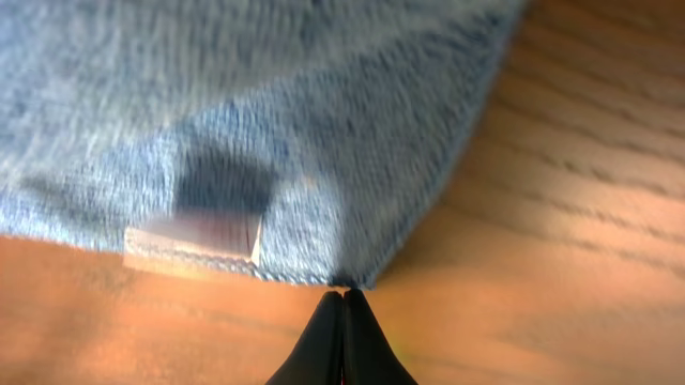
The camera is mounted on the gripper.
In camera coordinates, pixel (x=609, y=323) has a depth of 11.2cm.
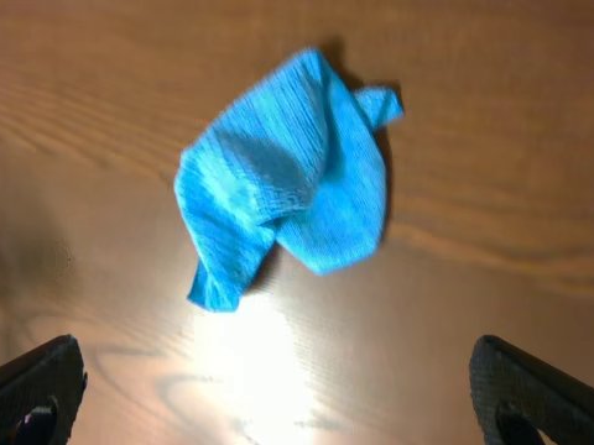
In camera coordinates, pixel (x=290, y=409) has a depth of 39.1cm.
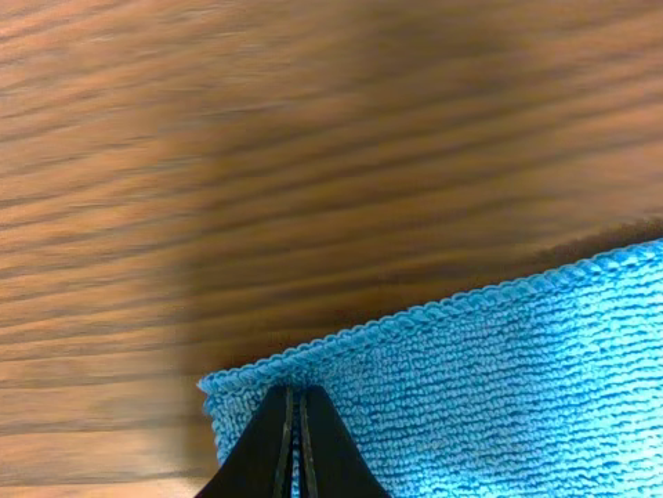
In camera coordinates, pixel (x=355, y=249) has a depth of 9.7cm.
